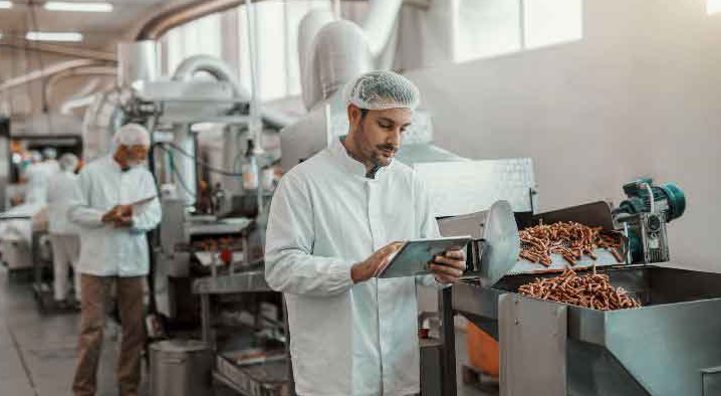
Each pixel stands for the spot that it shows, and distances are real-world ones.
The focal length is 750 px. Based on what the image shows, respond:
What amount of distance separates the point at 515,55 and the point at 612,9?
0.90 meters

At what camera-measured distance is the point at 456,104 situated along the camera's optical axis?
564cm

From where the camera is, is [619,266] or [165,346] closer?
[619,266]

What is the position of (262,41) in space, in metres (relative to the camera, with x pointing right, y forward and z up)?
(-1.21, 9.34, 1.94)

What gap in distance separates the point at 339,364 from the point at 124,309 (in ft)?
8.48

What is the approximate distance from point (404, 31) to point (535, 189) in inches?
131

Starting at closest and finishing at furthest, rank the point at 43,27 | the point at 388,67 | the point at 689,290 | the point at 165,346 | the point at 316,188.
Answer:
the point at 316,188
the point at 689,290
the point at 165,346
the point at 388,67
the point at 43,27

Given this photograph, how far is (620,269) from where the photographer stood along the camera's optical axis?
2.66 metres

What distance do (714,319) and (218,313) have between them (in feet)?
10.6

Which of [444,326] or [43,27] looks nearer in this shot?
[444,326]

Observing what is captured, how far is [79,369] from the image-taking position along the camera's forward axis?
409 centimetres

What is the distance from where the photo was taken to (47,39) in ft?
45.0

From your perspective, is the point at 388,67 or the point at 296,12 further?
the point at 296,12

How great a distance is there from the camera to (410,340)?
2108 mm

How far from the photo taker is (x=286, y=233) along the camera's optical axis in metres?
2.00

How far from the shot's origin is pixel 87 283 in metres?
4.10

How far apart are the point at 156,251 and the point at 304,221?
347cm

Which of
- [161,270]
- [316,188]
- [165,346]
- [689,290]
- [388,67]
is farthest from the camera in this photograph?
[388,67]

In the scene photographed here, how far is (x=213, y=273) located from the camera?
13.7 feet

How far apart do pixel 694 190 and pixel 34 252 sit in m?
7.35

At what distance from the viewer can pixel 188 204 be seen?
21.6 ft

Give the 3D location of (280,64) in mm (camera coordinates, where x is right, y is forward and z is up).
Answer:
(-996, 9395, 1660)

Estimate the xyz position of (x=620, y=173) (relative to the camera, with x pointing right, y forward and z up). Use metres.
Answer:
(1.47, 4.26, 0.14)
